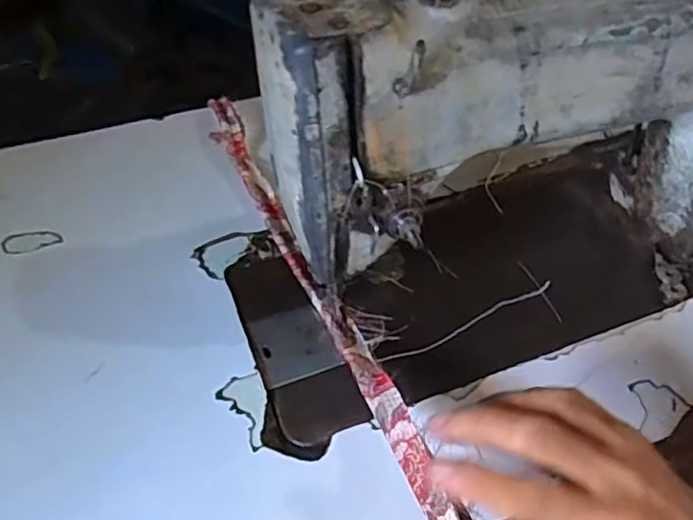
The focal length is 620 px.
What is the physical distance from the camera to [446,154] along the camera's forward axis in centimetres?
34.9

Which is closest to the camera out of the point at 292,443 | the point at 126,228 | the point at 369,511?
the point at 369,511

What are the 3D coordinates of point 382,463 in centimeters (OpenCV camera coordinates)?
(2.3, 12.9, 38.3)

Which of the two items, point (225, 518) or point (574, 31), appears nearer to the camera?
point (574, 31)

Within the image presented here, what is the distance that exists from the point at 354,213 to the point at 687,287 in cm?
30.3

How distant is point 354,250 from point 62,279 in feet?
0.870

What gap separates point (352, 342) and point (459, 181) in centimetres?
21.7

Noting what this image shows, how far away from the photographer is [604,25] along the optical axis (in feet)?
1.091

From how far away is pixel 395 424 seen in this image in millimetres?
359

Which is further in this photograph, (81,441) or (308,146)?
(81,441)

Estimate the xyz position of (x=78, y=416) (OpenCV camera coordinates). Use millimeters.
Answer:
(-176, 105, 432)

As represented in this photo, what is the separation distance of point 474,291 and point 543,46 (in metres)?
0.220

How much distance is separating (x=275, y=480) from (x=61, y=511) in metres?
0.126

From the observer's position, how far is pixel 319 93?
30.0cm

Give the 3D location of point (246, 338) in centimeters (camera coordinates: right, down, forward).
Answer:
(-7.2, 5.9, 46.7)

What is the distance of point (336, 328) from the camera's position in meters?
0.460

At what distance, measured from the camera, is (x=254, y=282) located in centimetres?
50.9

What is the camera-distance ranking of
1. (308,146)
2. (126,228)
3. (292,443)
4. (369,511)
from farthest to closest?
(126,228) > (292,443) > (369,511) > (308,146)

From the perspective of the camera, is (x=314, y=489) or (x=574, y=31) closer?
(x=574, y=31)

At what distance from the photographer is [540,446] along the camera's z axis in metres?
0.267

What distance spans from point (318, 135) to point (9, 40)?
2492 mm

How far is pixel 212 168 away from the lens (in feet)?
2.053

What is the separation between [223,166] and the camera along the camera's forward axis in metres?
0.625
